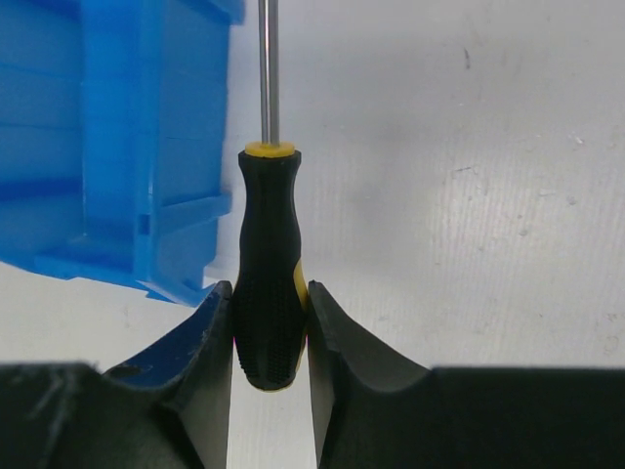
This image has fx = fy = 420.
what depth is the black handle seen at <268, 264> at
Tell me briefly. About 125 millimeters from the camera.
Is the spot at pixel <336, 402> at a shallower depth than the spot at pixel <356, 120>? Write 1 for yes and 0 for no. 1
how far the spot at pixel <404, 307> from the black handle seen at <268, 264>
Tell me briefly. ~206 millimeters
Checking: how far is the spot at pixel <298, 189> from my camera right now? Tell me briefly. About 310 millimeters.
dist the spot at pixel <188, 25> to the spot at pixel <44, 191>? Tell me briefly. Estimated: 174 millimeters.
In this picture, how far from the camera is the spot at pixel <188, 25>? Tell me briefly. About 235 millimeters from the camera.
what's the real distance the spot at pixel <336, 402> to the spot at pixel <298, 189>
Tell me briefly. Straight line: 242 millimeters.
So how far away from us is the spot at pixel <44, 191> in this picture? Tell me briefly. About 305 millimeters from the camera.
